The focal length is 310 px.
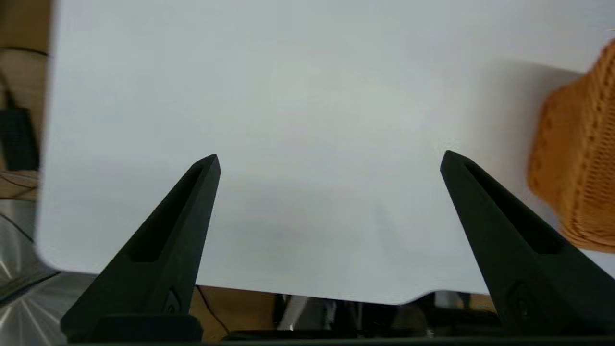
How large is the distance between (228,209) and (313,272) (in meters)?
0.120

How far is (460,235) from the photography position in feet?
1.239

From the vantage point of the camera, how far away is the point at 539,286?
74 millimetres

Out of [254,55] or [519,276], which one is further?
[254,55]

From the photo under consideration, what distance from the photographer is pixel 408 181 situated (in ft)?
1.184

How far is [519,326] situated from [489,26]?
0.376m

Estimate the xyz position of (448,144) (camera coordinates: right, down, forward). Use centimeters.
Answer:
(16.0, -3.8, 36.3)

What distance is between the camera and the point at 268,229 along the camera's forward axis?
0.345 meters

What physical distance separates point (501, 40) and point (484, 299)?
317 mm

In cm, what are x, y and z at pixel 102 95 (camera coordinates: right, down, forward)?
(-21.0, -8.2, 30.7)

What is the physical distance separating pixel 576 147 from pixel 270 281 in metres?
0.339

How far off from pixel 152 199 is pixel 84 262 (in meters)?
0.097

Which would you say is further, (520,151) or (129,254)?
(520,151)

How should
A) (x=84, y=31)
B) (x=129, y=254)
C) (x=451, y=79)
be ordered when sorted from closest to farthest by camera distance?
(x=129, y=254) < (x=84, y=31) < (x=451, y=79)

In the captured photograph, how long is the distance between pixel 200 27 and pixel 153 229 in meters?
0.290

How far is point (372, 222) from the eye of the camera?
14.19 inches

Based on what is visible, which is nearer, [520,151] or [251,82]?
[251,82]

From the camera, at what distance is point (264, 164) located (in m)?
0.336

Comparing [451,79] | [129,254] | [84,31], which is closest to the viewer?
[129,254]

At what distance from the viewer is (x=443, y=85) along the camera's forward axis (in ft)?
1.160

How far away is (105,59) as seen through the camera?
0.996 feet

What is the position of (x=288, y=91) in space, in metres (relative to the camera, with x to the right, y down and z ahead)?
(-0.025, -0.091, 0.331)

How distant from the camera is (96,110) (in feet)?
1.010
